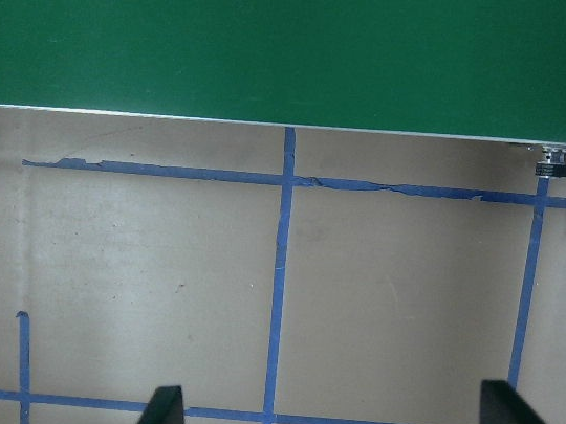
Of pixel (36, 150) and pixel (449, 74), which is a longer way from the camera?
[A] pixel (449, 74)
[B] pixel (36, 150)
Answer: [B] pixel (36, 150)
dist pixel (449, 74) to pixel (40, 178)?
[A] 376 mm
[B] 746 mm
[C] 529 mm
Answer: [A] 376 mm
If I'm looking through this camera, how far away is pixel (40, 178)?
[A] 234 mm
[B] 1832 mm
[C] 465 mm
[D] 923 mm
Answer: [C] 465 mm
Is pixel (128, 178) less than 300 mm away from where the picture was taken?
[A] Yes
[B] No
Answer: [B] No
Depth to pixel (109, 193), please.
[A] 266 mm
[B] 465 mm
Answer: [B] 465 mm
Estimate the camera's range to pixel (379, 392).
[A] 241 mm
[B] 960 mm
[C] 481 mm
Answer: [C] 481 mm
